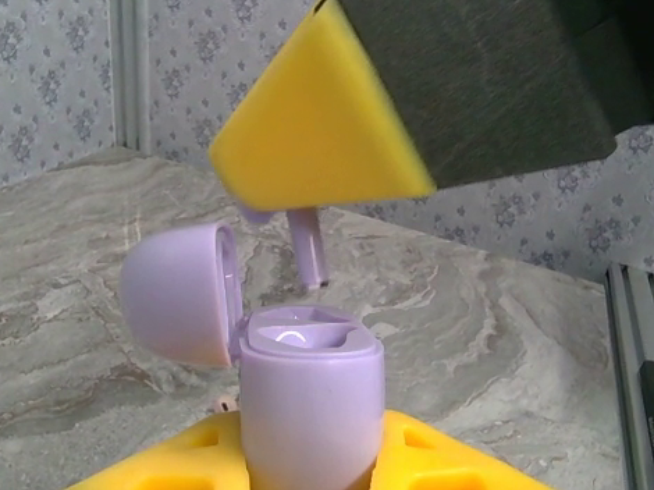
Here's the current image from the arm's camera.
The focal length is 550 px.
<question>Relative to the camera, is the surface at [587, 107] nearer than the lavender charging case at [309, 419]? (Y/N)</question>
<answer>N.</answer>
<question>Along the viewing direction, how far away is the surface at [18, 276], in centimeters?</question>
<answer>50.0 centimeters.</answer>
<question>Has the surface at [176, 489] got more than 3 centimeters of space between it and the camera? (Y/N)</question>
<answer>Y.</answer>
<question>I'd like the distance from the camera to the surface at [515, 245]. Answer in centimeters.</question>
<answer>73.6 centimeters.</answer>
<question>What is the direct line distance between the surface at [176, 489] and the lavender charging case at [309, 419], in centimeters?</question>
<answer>1.9 centimeters.</answer>
